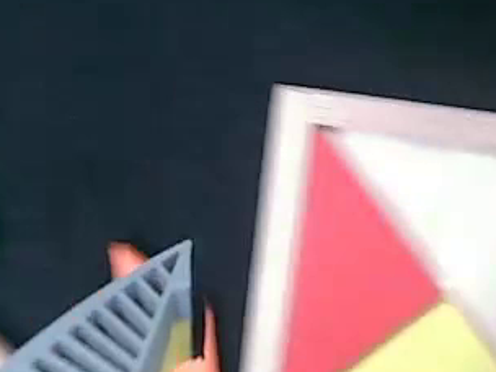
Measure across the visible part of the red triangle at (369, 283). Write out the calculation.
True size ≈ 4.7 cm
Edge pixels: (298, 273), (438, 293)
Size in pixels = √((438 - 298)² + (293 - 273)²) = 141 px
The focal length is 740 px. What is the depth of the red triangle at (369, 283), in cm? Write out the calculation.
Distance from the camera = focal length · true size / size in pixels = 740 · 4.7 / 141 = 24.7 cm
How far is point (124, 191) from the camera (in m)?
0.22
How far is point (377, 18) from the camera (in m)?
0.22
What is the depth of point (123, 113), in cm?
21.9
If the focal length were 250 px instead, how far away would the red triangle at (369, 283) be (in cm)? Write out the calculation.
Distance from the camera = focal length · true size / size in pixels = 250 · 4.7 / 141 = 8.3 cm
